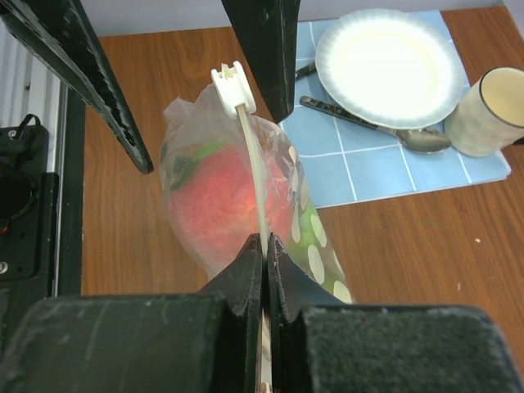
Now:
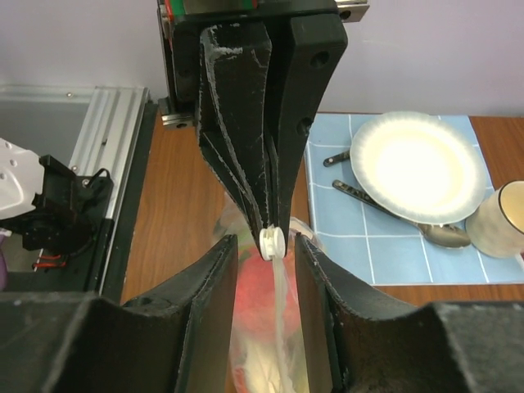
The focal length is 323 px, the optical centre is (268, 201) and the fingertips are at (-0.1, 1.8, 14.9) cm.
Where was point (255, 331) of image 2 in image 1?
[227, 251]
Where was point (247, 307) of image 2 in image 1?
[211, 221]
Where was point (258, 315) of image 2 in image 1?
[229, 229]
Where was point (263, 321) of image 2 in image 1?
[236, 235]
